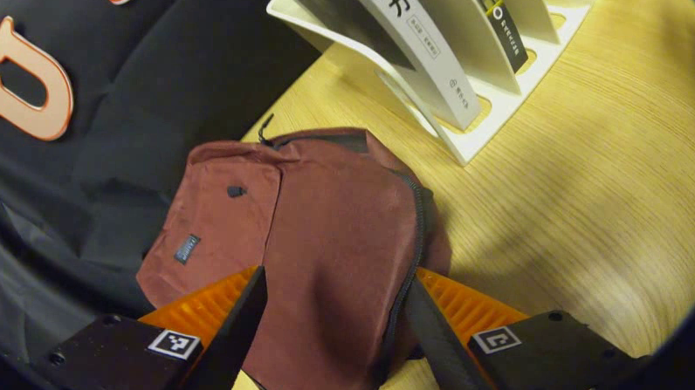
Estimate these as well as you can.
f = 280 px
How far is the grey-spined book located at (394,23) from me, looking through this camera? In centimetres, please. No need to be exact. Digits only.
15
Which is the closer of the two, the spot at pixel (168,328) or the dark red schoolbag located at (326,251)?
spot at pixel (168,328)
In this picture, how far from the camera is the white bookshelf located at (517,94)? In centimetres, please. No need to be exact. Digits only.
20
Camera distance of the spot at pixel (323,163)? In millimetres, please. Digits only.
261
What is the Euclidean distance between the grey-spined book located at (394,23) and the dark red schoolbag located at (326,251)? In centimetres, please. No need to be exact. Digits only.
20
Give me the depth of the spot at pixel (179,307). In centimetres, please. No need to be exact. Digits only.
10
